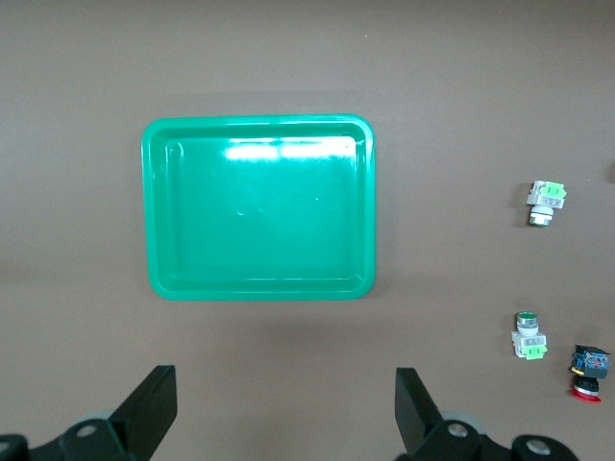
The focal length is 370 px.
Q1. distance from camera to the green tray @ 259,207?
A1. About 0.562 m.

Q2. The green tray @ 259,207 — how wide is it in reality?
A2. Close to 0.334 m.

